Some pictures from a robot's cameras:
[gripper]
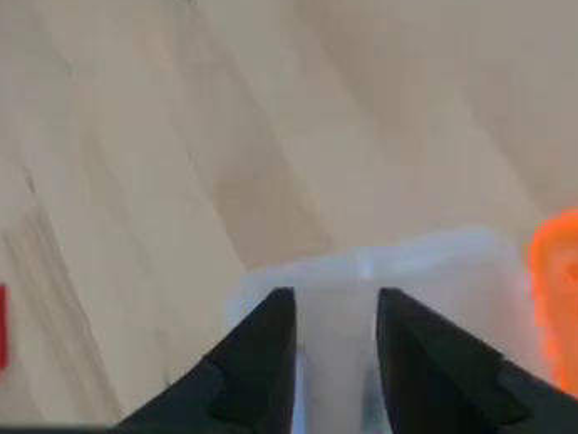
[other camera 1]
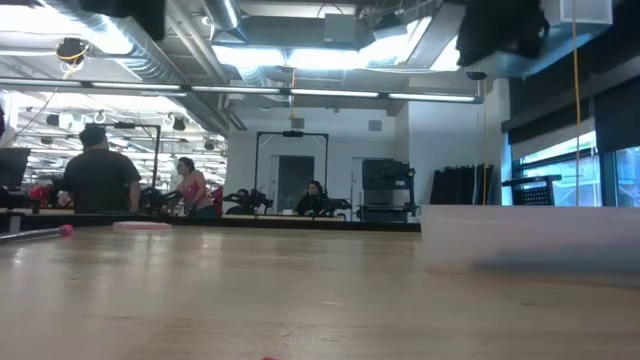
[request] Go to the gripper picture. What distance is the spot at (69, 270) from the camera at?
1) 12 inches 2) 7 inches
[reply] 1
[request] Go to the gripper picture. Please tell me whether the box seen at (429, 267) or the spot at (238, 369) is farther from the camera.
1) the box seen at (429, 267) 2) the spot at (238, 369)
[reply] 1
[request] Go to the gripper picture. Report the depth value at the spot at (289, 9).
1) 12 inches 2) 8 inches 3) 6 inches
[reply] 1
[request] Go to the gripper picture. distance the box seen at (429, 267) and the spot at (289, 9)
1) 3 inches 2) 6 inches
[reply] 2
